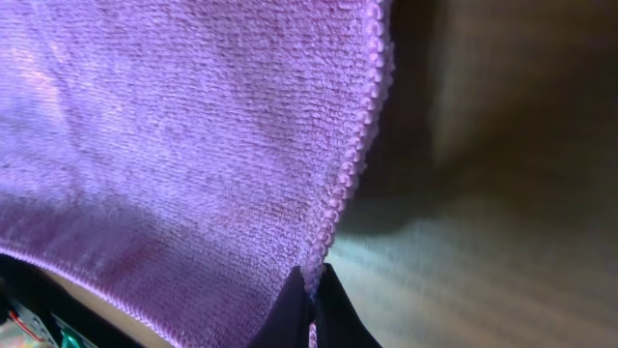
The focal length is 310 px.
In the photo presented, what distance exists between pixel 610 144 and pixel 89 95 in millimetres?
164

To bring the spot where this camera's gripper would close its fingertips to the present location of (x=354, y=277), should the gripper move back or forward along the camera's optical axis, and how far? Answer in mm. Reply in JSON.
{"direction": "forward", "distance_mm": 22}

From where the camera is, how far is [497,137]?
7.3cm

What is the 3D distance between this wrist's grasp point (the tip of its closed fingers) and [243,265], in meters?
0.033

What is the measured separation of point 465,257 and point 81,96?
0.509 feet

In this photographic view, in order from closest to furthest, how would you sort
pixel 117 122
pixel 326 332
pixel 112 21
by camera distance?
pixel 326 332 < pixel 112 21 < pixel 117 122

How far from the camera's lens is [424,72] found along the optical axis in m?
0.074

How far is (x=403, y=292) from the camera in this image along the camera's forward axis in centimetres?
10.9

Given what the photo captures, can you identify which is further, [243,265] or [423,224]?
[243,265]

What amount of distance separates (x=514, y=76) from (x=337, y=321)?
0.209 ft

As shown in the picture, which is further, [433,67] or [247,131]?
[247,131]

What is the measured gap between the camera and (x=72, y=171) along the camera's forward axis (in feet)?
0.499

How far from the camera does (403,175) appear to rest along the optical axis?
89 mm

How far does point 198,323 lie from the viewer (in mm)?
118

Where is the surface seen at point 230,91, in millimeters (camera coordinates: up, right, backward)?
(24, -23, -93)

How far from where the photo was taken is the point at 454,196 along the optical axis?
85 mm

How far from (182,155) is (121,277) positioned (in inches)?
2.60

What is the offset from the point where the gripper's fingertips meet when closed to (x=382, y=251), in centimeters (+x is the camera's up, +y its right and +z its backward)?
(0.8, 2.6, -1.0)

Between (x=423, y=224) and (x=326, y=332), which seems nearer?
(x=326, y=332)

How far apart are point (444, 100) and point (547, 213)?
0.038 meters

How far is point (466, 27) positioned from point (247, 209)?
8.3 centimetres

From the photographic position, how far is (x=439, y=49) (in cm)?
7.1

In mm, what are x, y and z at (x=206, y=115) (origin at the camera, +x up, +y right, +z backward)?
(18, -32, -101)

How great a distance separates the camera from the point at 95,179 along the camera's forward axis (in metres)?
0.146

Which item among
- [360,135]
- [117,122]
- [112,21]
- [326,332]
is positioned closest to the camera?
[326,332]

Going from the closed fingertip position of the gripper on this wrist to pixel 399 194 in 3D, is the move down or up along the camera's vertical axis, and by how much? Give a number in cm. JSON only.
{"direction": "up", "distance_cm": 2.8}

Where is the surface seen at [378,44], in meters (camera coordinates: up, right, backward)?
(0.030, 0.017, -0.072)
